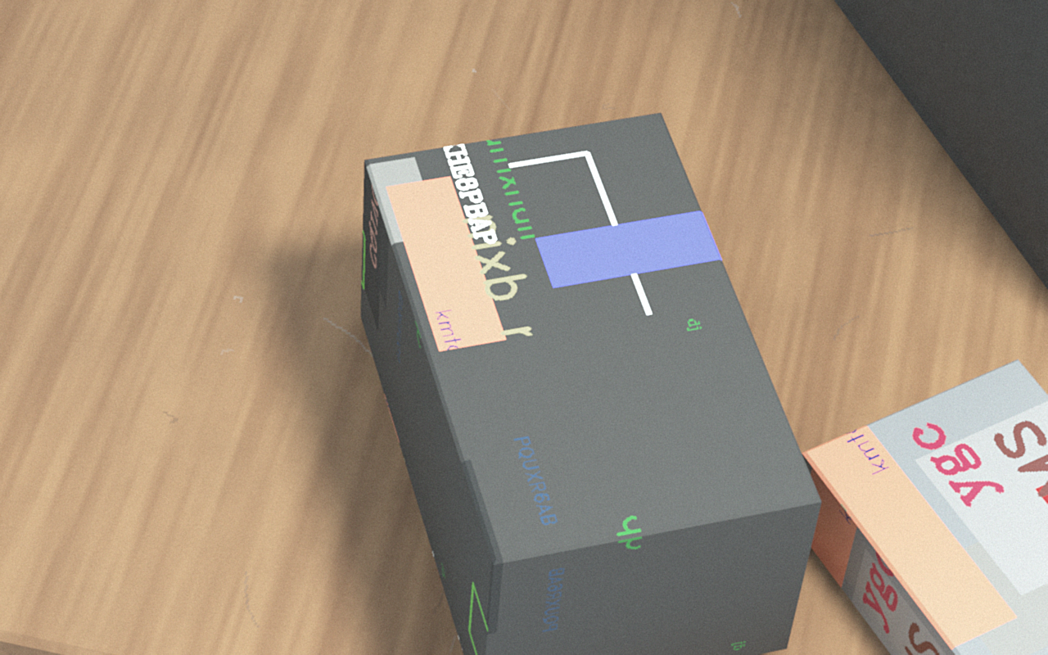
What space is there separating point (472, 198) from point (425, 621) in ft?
0.35

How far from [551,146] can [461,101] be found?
0.10m

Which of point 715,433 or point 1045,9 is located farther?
point 1045,9

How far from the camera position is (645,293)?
0.71 metres

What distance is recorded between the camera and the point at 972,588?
0.70 metres

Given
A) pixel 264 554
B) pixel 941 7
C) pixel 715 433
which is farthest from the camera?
pixel 941 7

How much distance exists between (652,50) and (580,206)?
0.458 ft

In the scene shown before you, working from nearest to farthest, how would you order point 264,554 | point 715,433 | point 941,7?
point 715,433 < point 264,554 < point 941,7

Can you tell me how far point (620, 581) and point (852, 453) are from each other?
8.3 centimetres

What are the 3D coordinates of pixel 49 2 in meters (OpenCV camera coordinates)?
(-0.140, -0.096, 0.848)

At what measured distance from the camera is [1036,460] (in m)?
0.72

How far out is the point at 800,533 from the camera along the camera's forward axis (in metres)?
0.68

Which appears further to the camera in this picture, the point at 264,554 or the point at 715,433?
the point at 264,554

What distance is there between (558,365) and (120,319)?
0.472 ft

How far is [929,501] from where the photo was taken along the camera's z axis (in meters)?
0.71

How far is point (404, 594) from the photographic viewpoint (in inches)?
28.42

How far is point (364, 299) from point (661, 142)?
3.61 inches

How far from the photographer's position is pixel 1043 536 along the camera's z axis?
0.71m

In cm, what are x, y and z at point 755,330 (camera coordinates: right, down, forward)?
(6.3, 0.1, 78.4)

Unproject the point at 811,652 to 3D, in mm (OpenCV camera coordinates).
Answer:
(72, 81, 718)

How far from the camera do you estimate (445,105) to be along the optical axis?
2.725 ft

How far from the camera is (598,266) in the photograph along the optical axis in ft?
2.33
